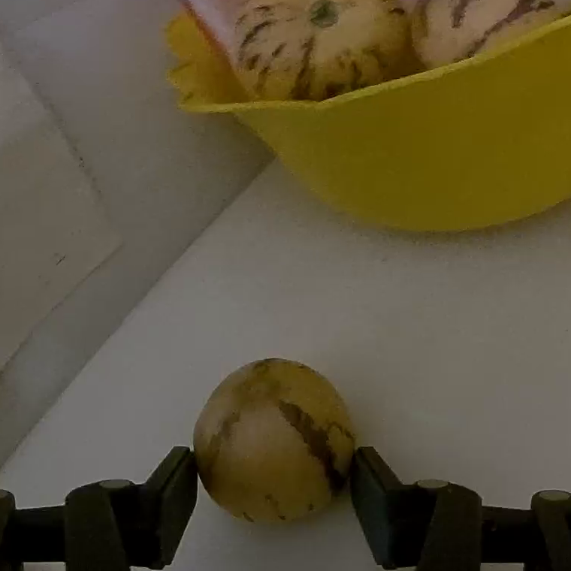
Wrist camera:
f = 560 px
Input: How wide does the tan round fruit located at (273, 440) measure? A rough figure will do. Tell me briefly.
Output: 39 mm wide.
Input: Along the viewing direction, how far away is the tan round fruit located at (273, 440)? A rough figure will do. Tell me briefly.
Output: Looks like 129 mm.
